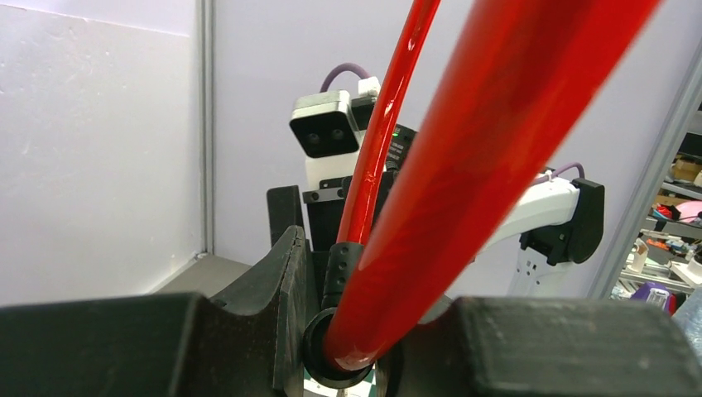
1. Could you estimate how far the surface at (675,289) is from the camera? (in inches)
45.2 inches.
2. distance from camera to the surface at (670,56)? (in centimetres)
Around 67.0 centimetres.
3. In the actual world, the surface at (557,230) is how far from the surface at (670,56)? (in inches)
They're about 19.0 inches apart.
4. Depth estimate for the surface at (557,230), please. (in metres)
Estimated at 0.489 metres.
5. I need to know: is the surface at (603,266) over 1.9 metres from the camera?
No
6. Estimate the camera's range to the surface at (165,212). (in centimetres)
I'd estimate 86.8 centimetres.
